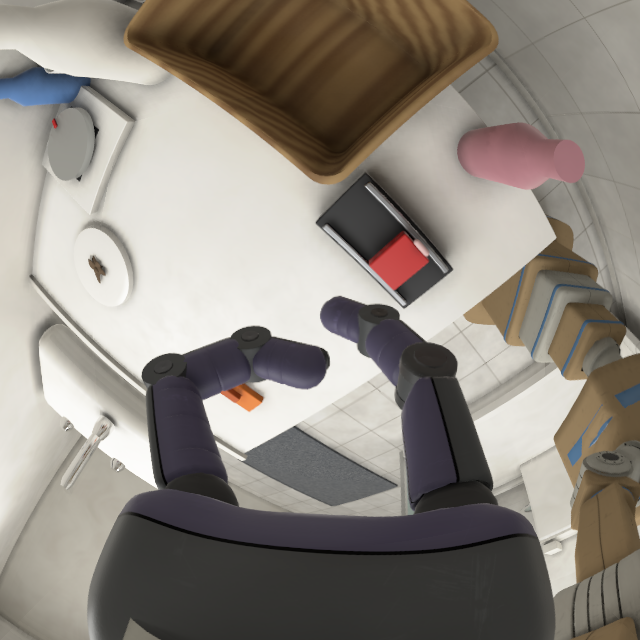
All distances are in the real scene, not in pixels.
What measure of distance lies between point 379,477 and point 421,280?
240.1 cm

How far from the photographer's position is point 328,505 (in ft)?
8.974

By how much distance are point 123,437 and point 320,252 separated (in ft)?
2.646

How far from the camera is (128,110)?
25.2cm

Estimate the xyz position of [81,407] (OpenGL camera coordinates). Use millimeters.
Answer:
(-735, -270, -648)

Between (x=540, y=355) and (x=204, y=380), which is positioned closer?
(x=204, y=380)

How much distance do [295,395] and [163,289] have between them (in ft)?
0.899

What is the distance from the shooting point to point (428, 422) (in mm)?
66

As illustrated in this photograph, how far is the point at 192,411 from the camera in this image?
0.074 meters

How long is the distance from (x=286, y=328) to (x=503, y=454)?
7.506 feet

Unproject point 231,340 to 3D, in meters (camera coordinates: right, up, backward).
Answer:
(-0.032, -0.008, -0.102)

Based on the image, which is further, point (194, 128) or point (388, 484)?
point (388, 484)

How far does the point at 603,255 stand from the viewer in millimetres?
1004

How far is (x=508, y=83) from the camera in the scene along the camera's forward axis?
728 mm

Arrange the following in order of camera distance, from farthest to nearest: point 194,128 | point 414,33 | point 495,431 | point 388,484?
1. point 388,484
2. point 495,431
3. point 194,128
4. point 414,33

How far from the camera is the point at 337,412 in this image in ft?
6.011

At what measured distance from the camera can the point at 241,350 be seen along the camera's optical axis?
0.099m

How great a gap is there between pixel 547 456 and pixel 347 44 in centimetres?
278.1

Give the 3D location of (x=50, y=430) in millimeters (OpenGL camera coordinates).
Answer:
(-1515, -621, -1033)

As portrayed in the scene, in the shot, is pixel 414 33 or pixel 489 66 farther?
pixel 489 66

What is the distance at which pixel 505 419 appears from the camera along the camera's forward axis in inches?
61.77

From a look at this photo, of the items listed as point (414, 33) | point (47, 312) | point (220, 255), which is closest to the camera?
point (414, 33)

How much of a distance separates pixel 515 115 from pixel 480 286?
1130mm
